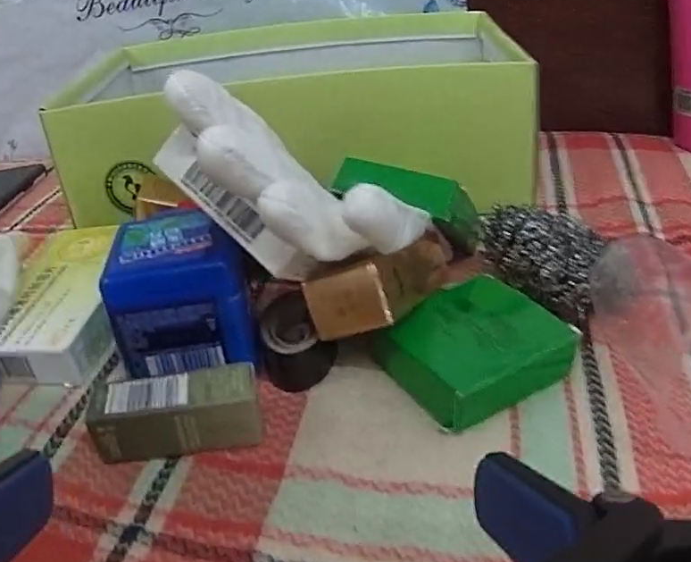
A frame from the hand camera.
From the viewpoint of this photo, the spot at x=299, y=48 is 47 centimeters away.
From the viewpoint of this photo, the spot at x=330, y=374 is 27 centimeters away.
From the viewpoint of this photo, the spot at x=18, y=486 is 10 centimeters away.
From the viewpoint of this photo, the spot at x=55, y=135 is 35 centimeters away.
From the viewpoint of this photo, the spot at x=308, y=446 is 23 centimeters away.
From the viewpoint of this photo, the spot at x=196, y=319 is 24 centimeters away.
